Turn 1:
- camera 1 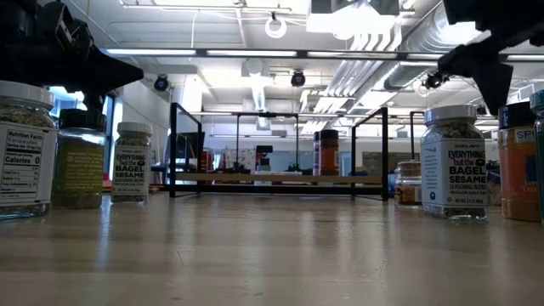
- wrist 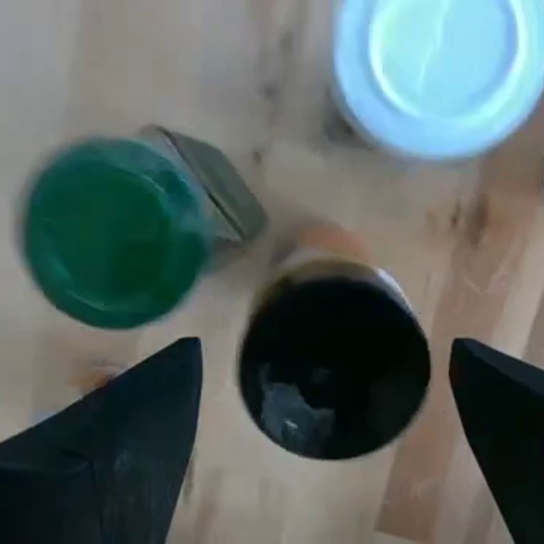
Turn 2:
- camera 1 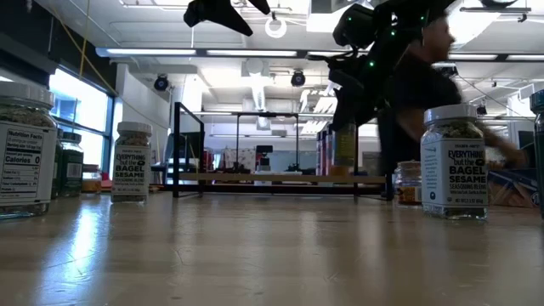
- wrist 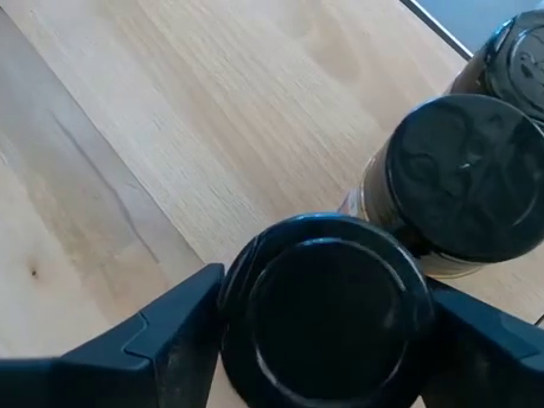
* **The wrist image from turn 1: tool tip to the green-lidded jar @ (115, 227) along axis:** 1 centimetre
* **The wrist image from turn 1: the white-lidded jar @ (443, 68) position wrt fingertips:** 2 centimetres to the right, 6 centimetres up, 2 centimetres forward
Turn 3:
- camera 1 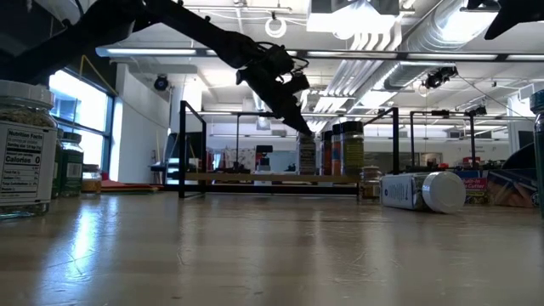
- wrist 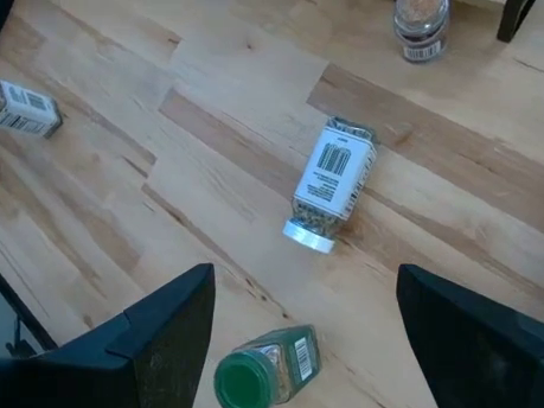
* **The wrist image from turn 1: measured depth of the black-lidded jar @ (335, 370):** 11 centimetres
